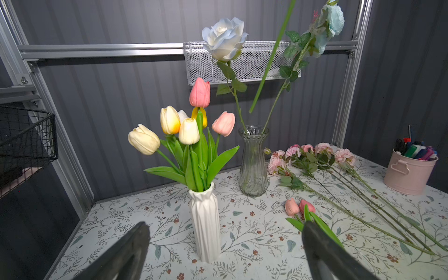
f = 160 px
Please say if the white ribbed ceramic vase @ x=206, y=222 is on the left or right of the tool. -> Left, I think.
How far ahead of your fingertips is the white ribbed ceramic vase @ x=206, y=222, counting only the way the gripper faces (centimeters)? -> The white ribbed ceramic vase @ x=206, y=222 is 14.8 cm ahead.
